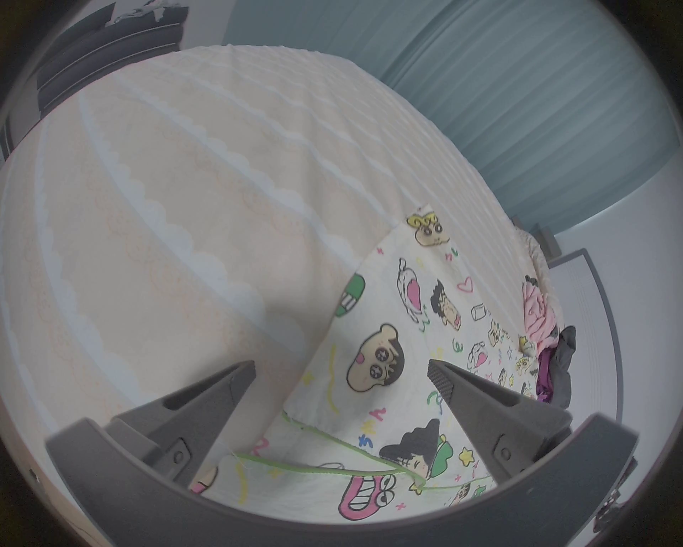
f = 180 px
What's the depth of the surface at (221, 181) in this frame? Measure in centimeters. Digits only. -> 11.3
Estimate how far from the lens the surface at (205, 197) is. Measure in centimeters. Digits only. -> 10.4
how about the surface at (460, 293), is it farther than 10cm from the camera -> yep
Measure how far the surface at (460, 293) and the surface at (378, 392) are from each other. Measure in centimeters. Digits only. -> 15.8
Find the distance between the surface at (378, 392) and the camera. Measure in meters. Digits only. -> 0.109
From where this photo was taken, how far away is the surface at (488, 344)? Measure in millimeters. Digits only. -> 211
